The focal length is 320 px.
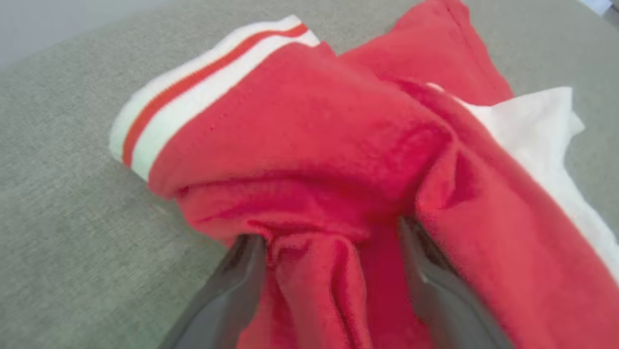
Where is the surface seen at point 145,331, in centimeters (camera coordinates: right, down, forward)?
(-6.1, 5.8, 12.0)

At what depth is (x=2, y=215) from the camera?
0.14 meters

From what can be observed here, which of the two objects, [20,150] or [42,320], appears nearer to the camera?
[42,320]

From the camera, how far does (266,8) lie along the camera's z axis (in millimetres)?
246

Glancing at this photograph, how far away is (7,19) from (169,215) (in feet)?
1.15

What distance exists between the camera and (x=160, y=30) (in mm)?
214

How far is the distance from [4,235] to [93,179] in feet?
0.12

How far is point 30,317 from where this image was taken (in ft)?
0.38

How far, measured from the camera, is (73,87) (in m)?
0.18

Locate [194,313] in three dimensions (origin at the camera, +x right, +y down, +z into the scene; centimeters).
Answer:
(-2.5, 3.0, 7.0)

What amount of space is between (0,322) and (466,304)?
6.03 inches

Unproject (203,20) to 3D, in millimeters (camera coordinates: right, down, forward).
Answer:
(-70, -102, 226)

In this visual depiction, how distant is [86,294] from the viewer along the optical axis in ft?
0.41

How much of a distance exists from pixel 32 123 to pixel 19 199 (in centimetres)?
4.2

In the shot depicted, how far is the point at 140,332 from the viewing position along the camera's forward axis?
0.12 m

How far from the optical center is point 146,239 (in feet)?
0.45

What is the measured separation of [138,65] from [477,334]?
0.21 metres

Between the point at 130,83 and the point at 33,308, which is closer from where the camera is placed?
the point at 33,308

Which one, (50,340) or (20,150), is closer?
(50,340)

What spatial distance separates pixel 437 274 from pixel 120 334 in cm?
11.4

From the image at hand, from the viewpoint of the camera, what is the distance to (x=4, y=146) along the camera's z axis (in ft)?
0.50
